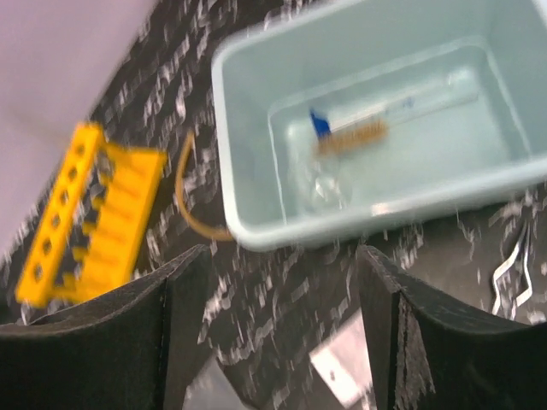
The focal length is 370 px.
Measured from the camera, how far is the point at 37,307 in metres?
0.58

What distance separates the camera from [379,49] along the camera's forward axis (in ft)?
1.29

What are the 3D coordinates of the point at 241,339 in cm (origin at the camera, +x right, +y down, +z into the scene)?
(-3.7, 15.8, 43.6)

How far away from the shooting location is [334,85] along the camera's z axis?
1.434 ft

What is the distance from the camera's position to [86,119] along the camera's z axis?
662 millimetres

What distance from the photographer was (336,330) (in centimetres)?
39.7

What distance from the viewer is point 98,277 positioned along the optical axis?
1.724 ft

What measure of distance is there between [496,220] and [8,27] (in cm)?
70.5

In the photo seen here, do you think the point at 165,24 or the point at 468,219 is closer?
the point at 468,219

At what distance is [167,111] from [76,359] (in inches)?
22.43

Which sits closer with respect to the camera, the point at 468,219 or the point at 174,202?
the point at 468,219

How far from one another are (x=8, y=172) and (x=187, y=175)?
0.34m

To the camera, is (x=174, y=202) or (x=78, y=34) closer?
(x=174, y=202)

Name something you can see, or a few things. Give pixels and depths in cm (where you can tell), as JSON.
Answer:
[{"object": "blue-capped clear tube", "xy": [399, 103]}, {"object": "teal bin", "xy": [418, 201], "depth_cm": 26.2}]

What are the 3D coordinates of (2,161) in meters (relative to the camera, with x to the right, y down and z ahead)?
(-0.439, -0.071, 0.632)

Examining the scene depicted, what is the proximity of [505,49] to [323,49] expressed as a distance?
0.18 m

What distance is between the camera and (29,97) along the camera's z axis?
2.055ft

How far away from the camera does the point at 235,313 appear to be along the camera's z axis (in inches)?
17.65
